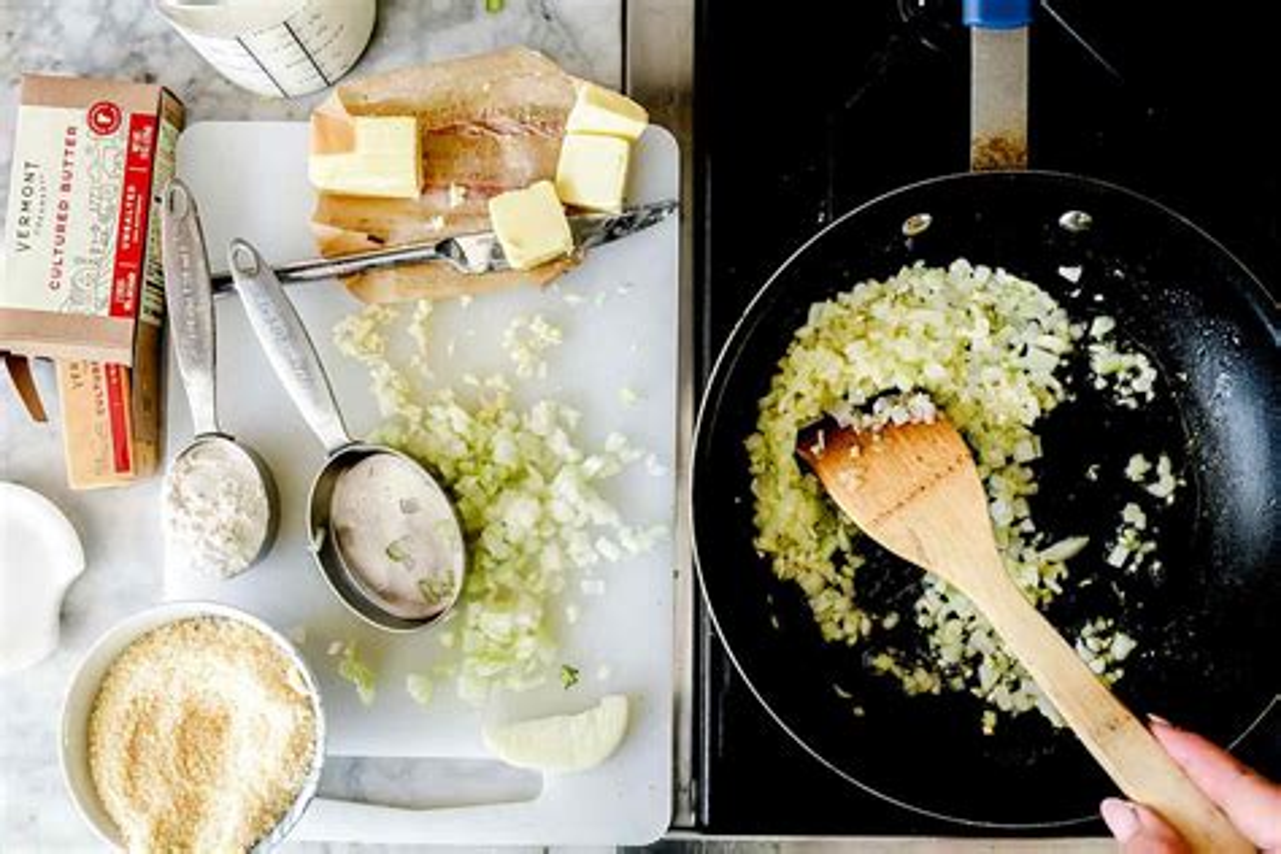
(1) Does the silver metal utensil at (463, 249) lie beyond 2.3 m of the camera?
Solution: no
(2) Distance, the butter slice at (374, 160) to the spot at (285, 555)?
Solution: 0.196 m
(3) How far is it from the silver metal utensil at (463, 249) over to the small metal measuring spoon at (204, 358)?
Solution: 0.132 m
(4) Camera-to-butter slice at (374, 160) range?
Solution: 1.157 m
(5) Distance between the white cutting board at (576, 377) and the metal measuring cup at (336, 447) please
Solution: 0.123 m
(6) Say the depth of the small metal measuring spoon at (204, 358).
Solution: 1.143 m
(7) Please compute the straight-line distance between the spot at (344, 352) and the spot at (33, 498).
Solution: 0.170 m
